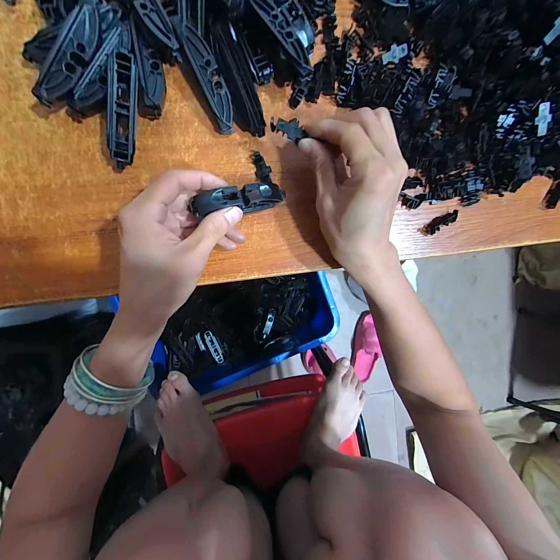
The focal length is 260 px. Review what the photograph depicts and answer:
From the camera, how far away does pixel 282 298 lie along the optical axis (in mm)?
591

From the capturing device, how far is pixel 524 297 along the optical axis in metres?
1.025

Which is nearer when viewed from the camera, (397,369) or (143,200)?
(143,200)

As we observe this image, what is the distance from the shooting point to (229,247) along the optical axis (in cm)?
22.6

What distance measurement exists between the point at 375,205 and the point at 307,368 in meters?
0.768

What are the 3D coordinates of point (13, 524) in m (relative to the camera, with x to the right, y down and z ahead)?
(-0.198, 0.182, 0.197)

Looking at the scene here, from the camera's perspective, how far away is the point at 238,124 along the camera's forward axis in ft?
0.761

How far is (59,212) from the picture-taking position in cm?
21.9

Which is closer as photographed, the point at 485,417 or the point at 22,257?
the point at 22,257

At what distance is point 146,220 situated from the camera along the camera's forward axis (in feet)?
0.556

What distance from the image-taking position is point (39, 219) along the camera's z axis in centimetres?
21.7

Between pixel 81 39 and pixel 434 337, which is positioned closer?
pixel 81 39

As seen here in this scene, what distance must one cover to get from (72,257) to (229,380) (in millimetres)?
390

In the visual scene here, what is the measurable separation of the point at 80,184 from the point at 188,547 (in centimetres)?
27.7

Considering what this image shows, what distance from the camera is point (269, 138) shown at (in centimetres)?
23.6

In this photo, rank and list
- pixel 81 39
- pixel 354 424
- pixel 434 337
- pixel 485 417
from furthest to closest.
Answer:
pixel 485 417 → pixel 354 424 → pixel 434 337 → pixel 81 39

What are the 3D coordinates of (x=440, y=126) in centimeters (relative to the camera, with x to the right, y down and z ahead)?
(15.0, -14.3, 24.7)

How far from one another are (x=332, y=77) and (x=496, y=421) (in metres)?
1.323

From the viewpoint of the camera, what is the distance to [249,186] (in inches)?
8.20

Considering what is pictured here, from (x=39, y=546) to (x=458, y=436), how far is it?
13.19 inches

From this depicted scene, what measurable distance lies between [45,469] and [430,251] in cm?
37.9

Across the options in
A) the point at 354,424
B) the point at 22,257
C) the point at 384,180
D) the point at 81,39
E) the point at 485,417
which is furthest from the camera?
the point at 485,417

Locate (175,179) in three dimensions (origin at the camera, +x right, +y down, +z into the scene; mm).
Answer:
(-70, -67, 177)
